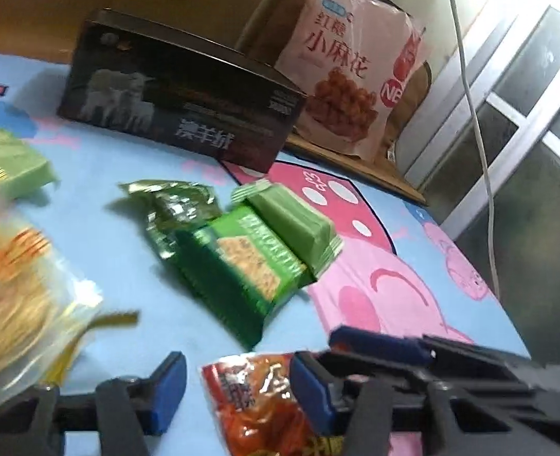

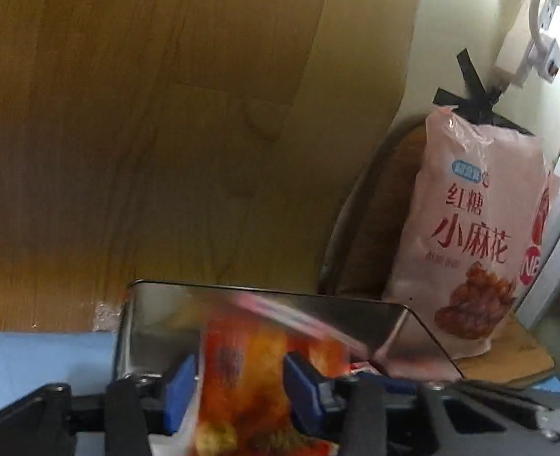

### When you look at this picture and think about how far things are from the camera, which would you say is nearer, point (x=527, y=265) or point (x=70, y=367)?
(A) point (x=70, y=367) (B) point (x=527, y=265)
A

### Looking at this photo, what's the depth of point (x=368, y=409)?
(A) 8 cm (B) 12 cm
A

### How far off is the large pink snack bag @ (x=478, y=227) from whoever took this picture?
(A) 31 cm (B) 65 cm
A

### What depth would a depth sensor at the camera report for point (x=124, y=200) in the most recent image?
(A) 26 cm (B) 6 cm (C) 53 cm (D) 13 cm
A

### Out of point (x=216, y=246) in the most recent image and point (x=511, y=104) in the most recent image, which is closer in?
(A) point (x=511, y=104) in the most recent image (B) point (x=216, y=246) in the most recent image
B

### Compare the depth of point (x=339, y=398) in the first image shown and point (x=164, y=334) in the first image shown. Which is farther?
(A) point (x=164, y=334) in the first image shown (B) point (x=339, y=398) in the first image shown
A

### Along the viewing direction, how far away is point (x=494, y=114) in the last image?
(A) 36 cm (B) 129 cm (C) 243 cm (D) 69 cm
A

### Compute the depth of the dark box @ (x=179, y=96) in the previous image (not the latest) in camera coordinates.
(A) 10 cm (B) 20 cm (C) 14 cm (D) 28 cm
D

